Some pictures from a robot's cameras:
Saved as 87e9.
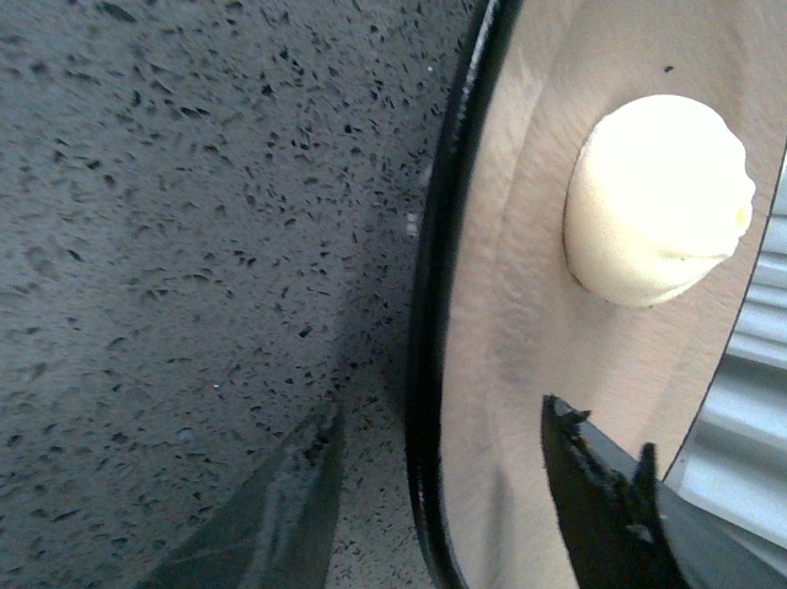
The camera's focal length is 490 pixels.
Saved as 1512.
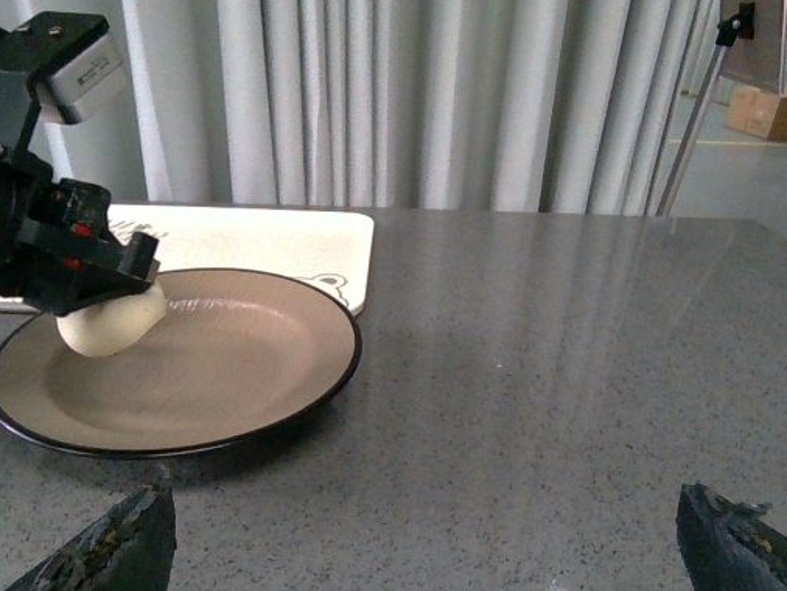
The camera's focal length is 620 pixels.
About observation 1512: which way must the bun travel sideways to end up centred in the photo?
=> Right
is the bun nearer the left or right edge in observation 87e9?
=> Right
